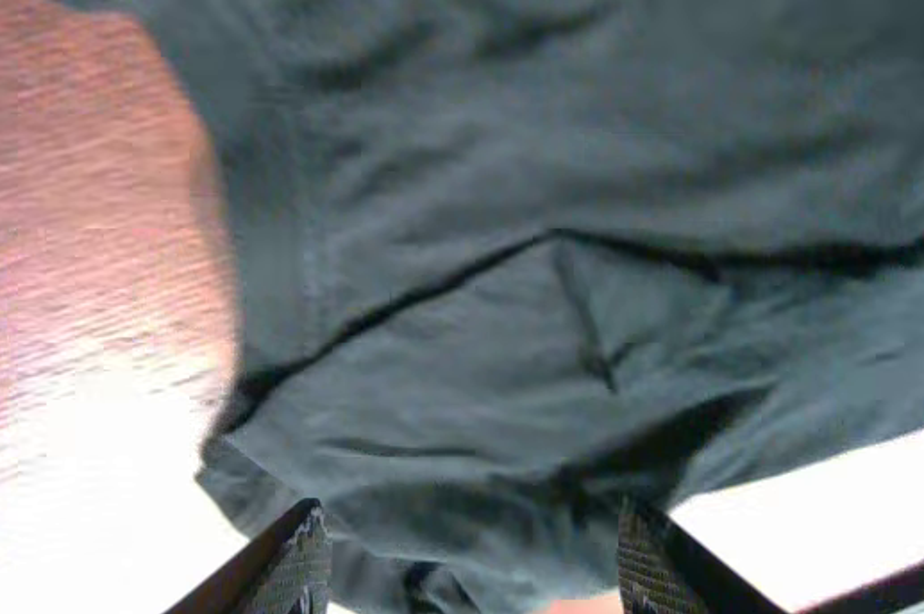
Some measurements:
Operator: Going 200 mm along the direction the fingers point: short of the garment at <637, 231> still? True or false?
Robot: False
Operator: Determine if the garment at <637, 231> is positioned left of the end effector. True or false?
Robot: False
